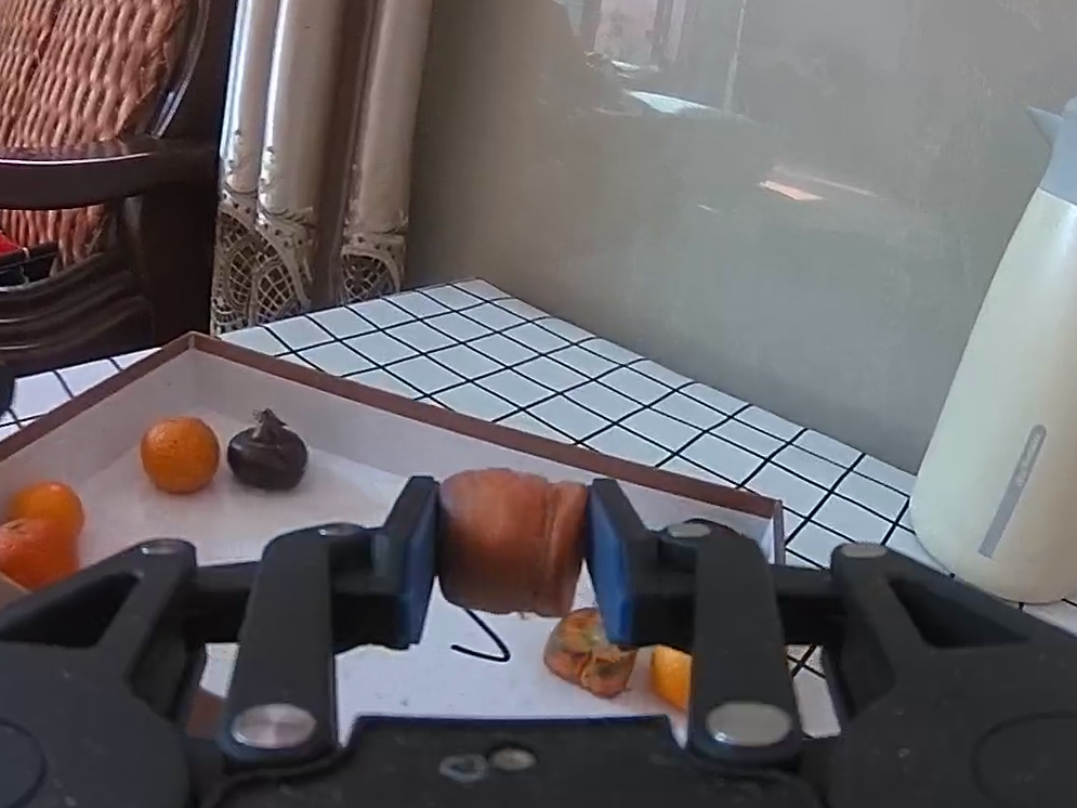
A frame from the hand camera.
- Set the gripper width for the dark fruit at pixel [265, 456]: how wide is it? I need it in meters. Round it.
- About 0.04 m.
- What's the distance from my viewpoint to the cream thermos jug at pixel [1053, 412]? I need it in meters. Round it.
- Looks like 0.35 m.
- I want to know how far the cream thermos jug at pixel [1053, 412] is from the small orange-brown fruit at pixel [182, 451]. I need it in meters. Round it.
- They're about 0.44 m apart.
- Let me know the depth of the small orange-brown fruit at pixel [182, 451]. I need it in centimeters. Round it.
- Maybe 36 cm.
